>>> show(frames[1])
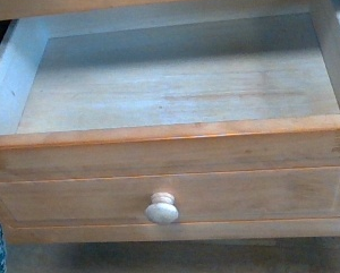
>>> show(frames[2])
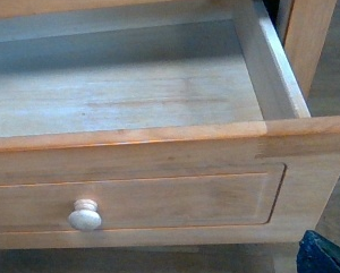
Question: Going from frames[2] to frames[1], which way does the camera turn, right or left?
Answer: left

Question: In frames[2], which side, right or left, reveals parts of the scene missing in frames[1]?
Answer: right

